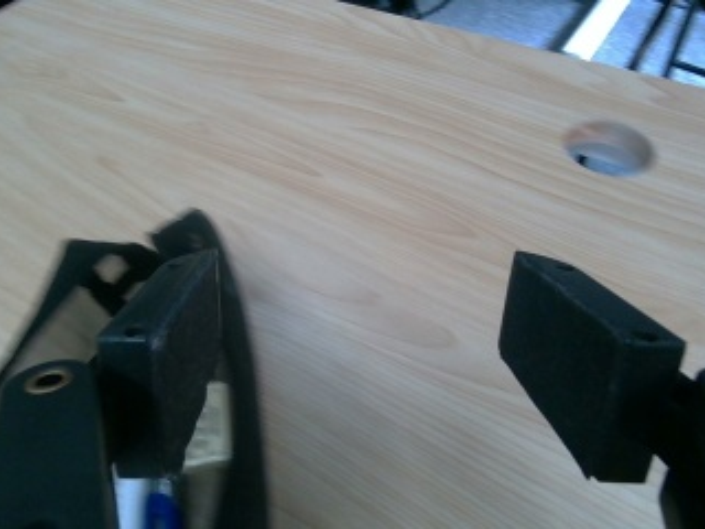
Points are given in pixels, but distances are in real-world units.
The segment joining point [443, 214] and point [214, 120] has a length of 17.5 cm.
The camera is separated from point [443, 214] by 27.2 cm.
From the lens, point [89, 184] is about 29.6 cm away.
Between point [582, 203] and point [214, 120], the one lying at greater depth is point [214, 120].
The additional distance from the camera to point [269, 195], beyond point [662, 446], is 21.0 cm.
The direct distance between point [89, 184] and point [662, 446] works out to 32.0 cm.
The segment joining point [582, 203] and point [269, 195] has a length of 17.7 cm.
